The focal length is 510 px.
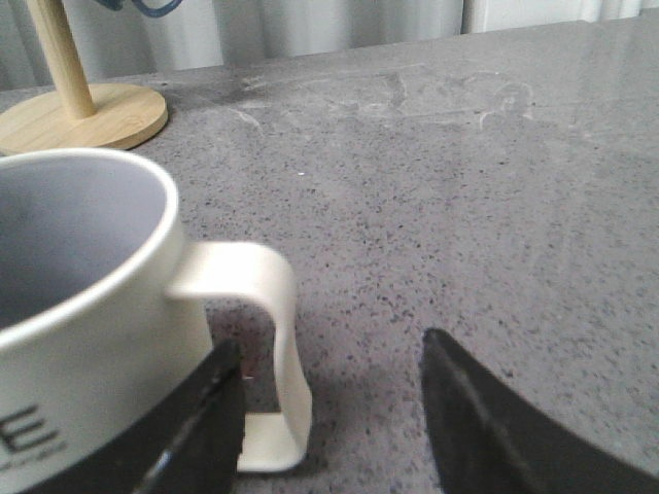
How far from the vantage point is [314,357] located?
0.668 ft

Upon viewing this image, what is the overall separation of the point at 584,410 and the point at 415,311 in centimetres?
7.2

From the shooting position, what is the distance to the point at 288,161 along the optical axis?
34.4 cm

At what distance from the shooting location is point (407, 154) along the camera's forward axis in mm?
341

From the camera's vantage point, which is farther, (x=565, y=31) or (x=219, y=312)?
(x=565, y=31)

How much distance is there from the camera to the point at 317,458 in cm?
17.0

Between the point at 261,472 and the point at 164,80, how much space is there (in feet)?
1.369

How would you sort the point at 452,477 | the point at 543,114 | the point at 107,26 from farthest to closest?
the point at 107,26 > the point at 543,114 > the point at 452,477

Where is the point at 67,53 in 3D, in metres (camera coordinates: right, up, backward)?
(-0.182, 0.128, -0.360)

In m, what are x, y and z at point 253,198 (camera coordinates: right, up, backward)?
(-0.044, 0.022, -0.306)

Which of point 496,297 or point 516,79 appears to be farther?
point 516,79

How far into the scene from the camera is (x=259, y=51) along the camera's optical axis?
55.8 cm

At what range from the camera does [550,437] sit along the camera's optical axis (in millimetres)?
72

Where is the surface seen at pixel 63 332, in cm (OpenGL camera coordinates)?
(-4.8, -1.8, -9.4)

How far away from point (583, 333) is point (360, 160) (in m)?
0.179

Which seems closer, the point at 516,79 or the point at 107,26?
the point at 516,79

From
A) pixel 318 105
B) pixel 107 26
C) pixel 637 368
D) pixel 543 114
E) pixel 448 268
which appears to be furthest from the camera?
pixel 107 26

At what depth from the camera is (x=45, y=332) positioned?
0.299ft

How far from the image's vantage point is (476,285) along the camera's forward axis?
233 millimetres

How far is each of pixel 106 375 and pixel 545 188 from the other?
0.265m

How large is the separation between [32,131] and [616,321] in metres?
0.385

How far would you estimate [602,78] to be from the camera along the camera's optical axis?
0.431m

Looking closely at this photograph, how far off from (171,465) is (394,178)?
0.870ft
